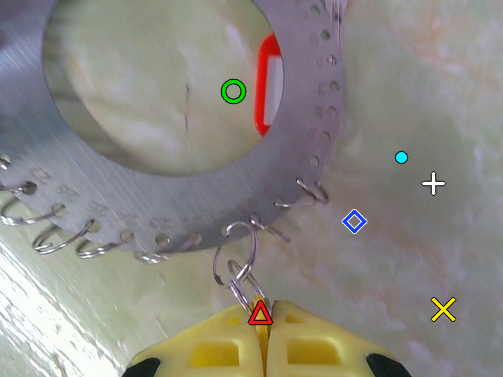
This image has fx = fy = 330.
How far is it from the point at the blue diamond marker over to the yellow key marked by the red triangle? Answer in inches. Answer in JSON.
{"estimate_in": 3.5}
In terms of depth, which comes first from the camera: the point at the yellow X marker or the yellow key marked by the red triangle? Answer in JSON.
{"estimate": "yellow key marked by the red triangle"}
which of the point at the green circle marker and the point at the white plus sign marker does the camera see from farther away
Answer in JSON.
{"estimate": "point at the white plus sign marker"}
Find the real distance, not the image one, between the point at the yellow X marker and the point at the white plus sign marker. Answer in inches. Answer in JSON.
{"estimate_in": 2.7}
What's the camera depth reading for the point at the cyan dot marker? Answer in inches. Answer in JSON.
{"estimate_in": 6.4}
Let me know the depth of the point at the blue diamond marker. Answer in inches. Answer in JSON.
{"estimate_in": 6.1}
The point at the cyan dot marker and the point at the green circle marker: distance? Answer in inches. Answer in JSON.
{"estimate_in": 3.5}
